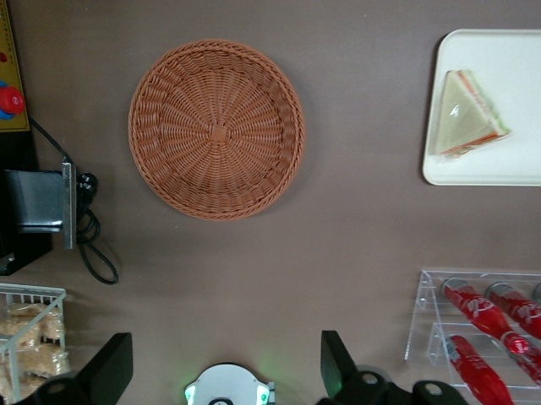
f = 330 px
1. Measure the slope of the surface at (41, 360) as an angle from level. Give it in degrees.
~13°
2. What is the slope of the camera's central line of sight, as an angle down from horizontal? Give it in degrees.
~76°
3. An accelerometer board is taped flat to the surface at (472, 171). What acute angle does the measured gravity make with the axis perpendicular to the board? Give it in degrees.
~1°
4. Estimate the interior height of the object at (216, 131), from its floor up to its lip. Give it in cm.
~4 centimetres
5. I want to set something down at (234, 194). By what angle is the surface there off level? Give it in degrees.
~40°
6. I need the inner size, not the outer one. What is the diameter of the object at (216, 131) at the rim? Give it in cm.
~27 centimetres
